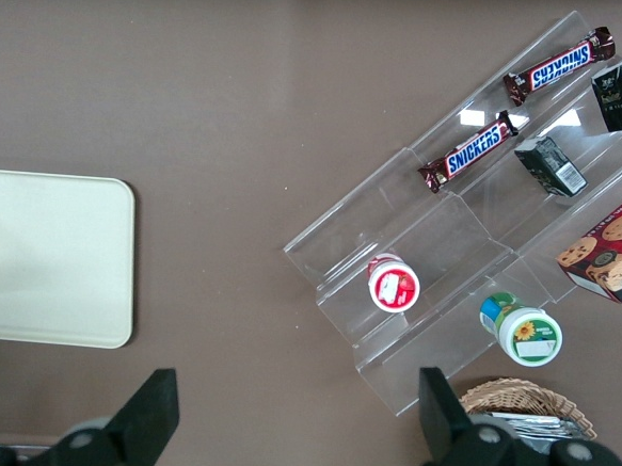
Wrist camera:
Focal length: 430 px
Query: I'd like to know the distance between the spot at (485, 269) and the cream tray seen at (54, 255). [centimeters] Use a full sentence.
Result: A string stretched from the spot at (485, 269) to the cream tray seen at (54, 255) would measure 61.5 cm.
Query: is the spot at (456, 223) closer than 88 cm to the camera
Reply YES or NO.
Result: YES
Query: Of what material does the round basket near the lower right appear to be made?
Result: Woven wicker
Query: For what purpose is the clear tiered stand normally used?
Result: Displaying or organising items
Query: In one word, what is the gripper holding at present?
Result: Nothing
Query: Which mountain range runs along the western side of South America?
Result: The Andes
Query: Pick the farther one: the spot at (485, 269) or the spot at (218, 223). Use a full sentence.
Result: From the camera's viewpoint, the farther of the spot at (485, 269) and the spot at (218, 223) is the spot at (218, 223).
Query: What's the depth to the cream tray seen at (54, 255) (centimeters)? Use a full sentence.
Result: As far as I can tell, the cream tray seen at (54, 255) is 65.4 cm from the camera.
